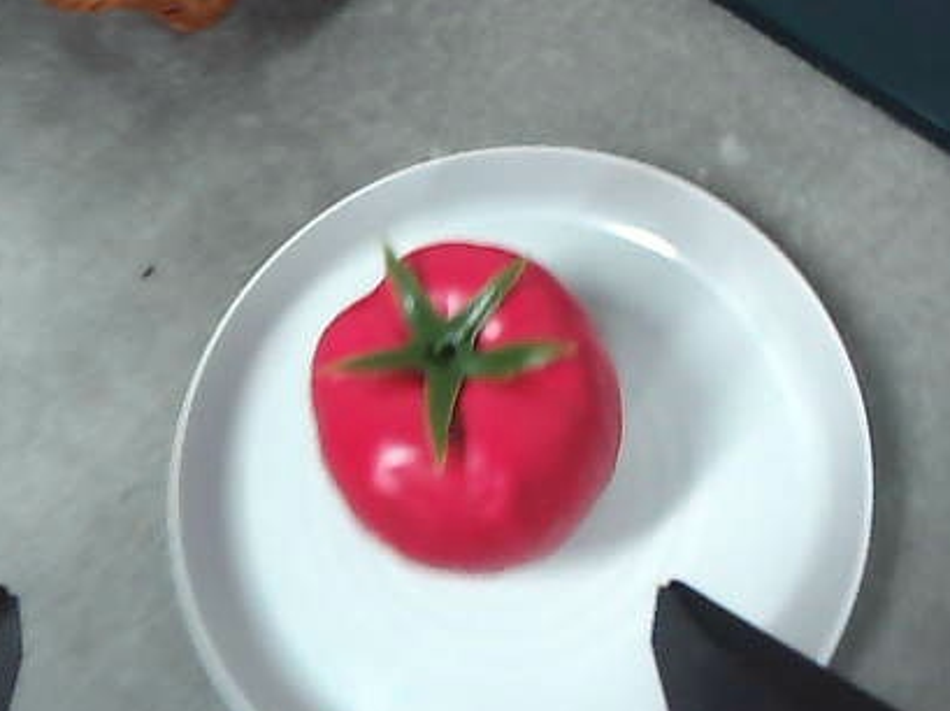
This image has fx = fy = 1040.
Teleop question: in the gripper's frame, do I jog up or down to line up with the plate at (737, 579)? down
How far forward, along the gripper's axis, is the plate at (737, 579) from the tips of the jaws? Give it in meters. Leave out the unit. 0.124
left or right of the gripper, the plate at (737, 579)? right
